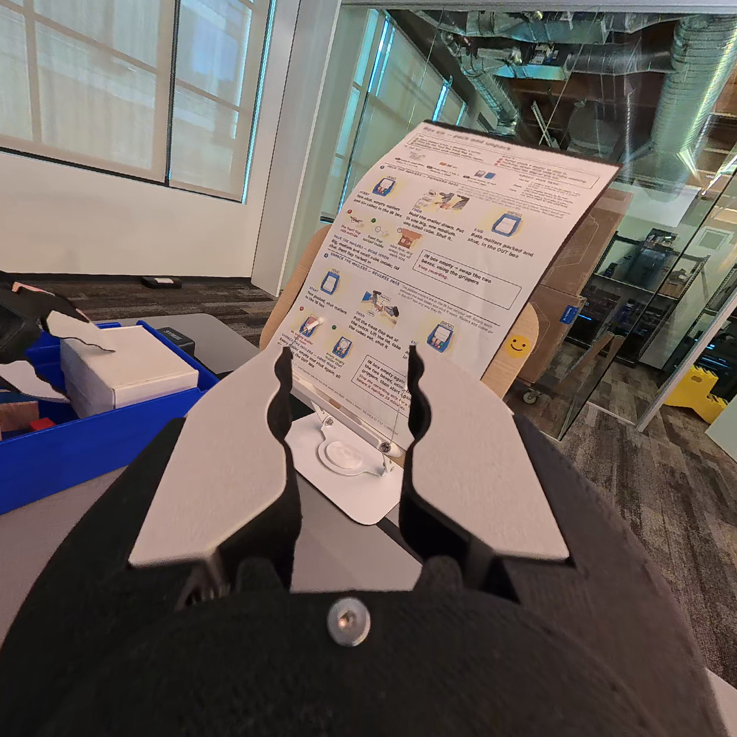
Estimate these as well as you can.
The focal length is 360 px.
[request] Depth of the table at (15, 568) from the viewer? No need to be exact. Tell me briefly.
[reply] Close to 12 in.
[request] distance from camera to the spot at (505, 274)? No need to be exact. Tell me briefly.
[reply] About 16 in.
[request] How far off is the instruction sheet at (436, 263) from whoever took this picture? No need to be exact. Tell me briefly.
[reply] Depth: 17 in.
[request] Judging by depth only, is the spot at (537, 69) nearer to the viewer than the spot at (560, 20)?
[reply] No
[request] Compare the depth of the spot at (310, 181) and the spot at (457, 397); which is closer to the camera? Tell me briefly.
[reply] The spot at (457, 397) sits closer.
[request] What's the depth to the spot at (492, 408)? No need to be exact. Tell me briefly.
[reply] Around 4 in.
